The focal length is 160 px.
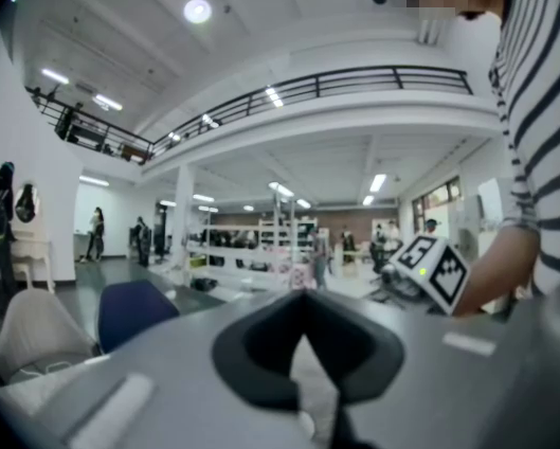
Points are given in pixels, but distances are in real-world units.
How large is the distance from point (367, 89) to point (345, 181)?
274.3 centimetres

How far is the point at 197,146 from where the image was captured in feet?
8.77

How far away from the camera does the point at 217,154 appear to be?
248.6 cm

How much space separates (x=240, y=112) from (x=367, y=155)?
2482 millimetres

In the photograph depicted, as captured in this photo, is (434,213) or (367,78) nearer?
(367,78)

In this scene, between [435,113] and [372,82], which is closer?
[435,113]

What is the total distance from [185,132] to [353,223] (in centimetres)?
669.4

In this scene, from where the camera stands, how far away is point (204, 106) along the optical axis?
5093 millimetres

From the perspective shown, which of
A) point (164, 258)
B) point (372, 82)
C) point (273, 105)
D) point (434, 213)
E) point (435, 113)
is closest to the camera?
point (435, 113)

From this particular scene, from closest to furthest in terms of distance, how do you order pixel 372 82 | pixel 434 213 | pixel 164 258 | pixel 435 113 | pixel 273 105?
pixel 435 113 < pixel 372 82 < pixel 273 105 < pixel 434 213 < pixel 164 258

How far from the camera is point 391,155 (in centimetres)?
256.7

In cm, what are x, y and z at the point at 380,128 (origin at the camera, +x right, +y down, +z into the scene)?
(120.8, -116.1, 150.1)

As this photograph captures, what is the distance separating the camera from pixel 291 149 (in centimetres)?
279.3

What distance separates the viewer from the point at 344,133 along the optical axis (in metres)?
1.73

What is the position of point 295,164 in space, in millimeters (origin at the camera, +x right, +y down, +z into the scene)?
(344, -1352, 3419)

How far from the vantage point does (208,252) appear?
8.887 feet

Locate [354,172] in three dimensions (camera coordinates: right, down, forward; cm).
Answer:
(182.4, -129.1, 353.5)

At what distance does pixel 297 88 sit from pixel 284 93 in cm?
27.6

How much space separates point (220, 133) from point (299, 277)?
2749 millimetres

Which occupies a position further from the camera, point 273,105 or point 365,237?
point 365,237

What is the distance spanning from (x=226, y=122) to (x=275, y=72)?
2857mm

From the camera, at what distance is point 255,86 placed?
4.28 metres

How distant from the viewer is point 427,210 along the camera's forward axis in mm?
3930
